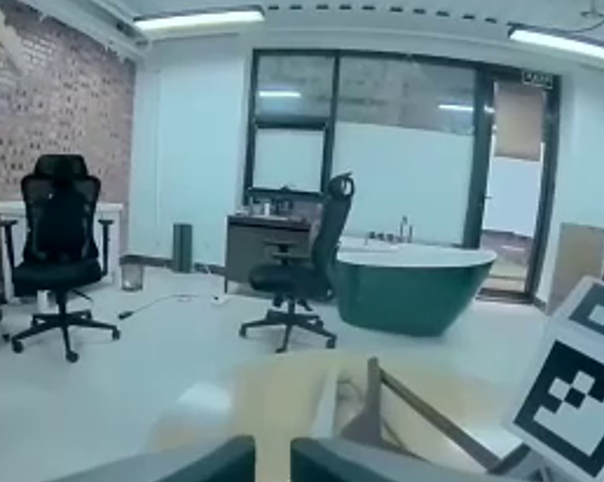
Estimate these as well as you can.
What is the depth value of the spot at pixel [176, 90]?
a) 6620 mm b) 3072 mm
a
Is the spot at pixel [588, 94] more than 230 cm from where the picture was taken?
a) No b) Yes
b
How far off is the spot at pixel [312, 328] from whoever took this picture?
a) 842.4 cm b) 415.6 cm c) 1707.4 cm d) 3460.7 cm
b
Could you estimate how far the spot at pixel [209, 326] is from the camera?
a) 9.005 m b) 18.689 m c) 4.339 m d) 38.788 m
c
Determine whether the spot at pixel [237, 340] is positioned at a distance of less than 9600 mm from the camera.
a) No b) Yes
b
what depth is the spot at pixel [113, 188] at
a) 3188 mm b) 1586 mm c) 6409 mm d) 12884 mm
c
